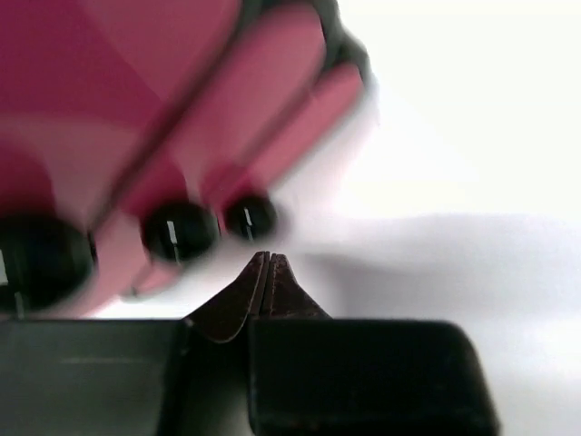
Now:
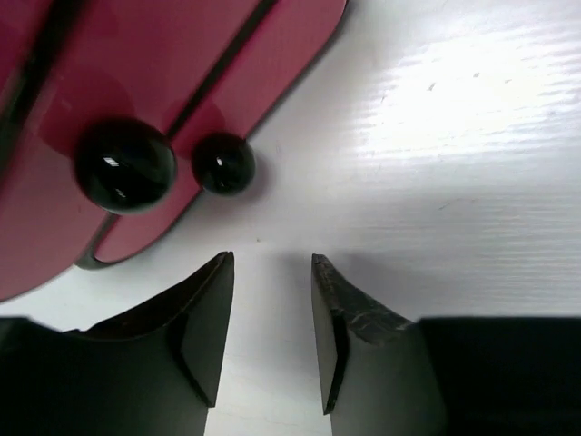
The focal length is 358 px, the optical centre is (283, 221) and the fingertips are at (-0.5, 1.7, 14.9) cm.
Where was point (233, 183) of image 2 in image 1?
[256, 230]
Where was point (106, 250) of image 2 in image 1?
[144, 287]
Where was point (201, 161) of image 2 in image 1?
[231, 211]
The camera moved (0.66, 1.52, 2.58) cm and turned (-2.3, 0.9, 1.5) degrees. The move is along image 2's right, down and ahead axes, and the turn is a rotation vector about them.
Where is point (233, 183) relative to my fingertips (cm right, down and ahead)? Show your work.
Match in image 1: (256, 230)
Lens distortion: small
With the camera's turn undone = (256, 230) rotated by (2.3, -0.9, -1.5) degrees = (250, 216)
Shift in y = 216 − 183 = 33 px
Pixels from centre = 216 − 221 = -5 px
Depth = (focal length × move down − pixels from centre × move ahead) ÷ shift = (358 × 1.52 − (-5) × 2.58) ÷ 33 = (544.16 − (-12.9)) ÷ 33 = 557.06 ÷ 33 = 16.9 cm
Right of the camera = (x − centre x) × depth ÷ focal length = (233 − 283) × 16.9 ÷ 358 = -2.4 cm
Down from the camera = (y − centre y) × depth ÷ focal length = (183 − 221) × 16.9 ÷ 358 = -1.8 cm
From the fingertips = (right, down, depth) − fingertips = (-2.4, -1.8, 16.9) − (-0.5, 1.7, 14.9) = (-1.9, -3.5, 2.0) cm
Would the fingertips close on that exact spot? no
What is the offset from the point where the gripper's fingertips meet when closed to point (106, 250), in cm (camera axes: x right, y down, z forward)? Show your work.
Match in image 1: (144, 287)
Lens distortion: small
With the camera's turn undone = (144, 287) rotated by (2.3, -0.9, -1.5) degrees = (140, 276)
Shift in x = 140 − 106 = 34 px
Pixels from centre = 140 − 283 = -143 px
Depth = (focal length × move right − pixels from centre × move ahead) ÷ shift = (358 × 0.66 − (-143) × 2.58) ÷ 34 = (236.28 − (-368.94)) ÷ 34 = 605.22 ÷ 34 = 17.8 cm
Right of the camera = (x − centre x) × depth ÷ focal length = (106 − 283) × 17.8 ÷ 358 = -8.8 cm
Down from the camera = (y − centre y) × depth ÷ focal length = (250 − 221) × 17.8 ÷ 358 = 1.4 cm
From the fingertips = (right, down, depth) − fingertips = (-8.8, 1.4, 17.8) − (-0.5, 1.7, 14.9) = (-8.3, -0.3, 2.9) cm
Would the fingertips close on that exact spot? no
